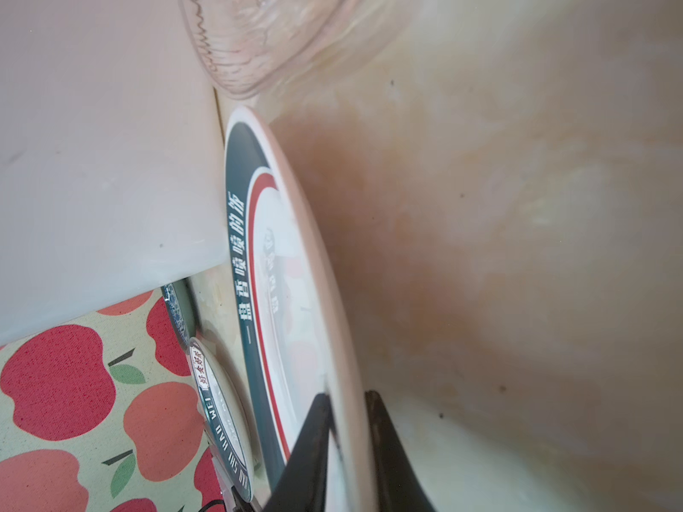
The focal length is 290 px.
| camera-nearest of point 589,481 and point 83,230 | Point 589,481. |
| straight-line distance point 42,473 to point 517,164 | 80.0 cm. |
| nearer to lens (point 203,290 / point 42,473) | Point 203,290. |
| more distant of point 439,442 / point 517,164 | Point 439,442. |
| distance from camera to point 556,281 | 6.0 cm. |
| 3D distance between point 203,290 and point 589,481 | 33.5 cm. |
